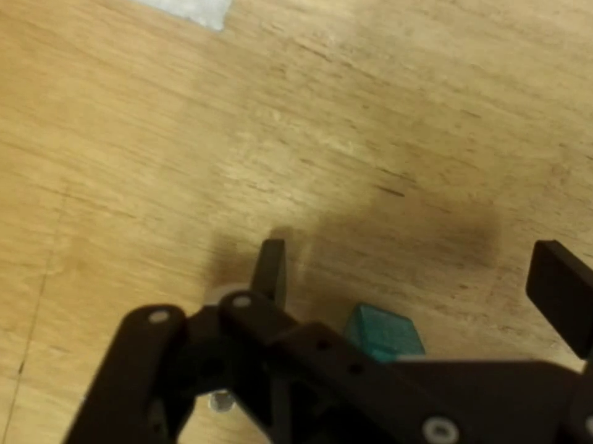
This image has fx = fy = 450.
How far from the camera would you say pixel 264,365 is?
9.8 centimetres.
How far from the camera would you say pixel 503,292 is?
17.1 centimetres.
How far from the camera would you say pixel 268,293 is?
12.5 centimetres.
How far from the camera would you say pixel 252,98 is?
15.7 centimetres.
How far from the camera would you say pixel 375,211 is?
16.5 centimetres.
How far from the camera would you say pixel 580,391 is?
7.2 centimetres.
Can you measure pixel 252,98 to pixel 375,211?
5.9 centimetres.
